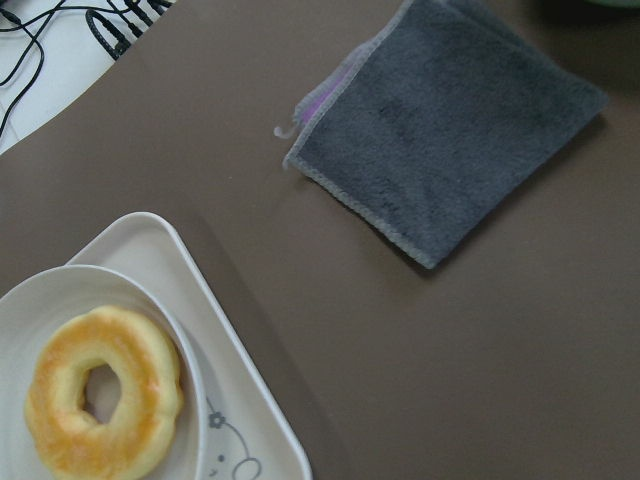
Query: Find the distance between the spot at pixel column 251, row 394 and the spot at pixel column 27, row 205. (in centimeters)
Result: Around 24.0 centimeters.
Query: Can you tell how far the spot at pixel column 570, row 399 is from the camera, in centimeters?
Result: Around 22.8 centimeters.
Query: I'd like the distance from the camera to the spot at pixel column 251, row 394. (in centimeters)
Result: Around 26.6 centimeters.
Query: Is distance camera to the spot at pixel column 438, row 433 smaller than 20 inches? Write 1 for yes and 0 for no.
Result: 1
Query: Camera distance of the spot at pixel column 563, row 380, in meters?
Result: Around 0.231 meters.
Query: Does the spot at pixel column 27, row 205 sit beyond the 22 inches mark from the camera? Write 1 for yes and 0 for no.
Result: 0
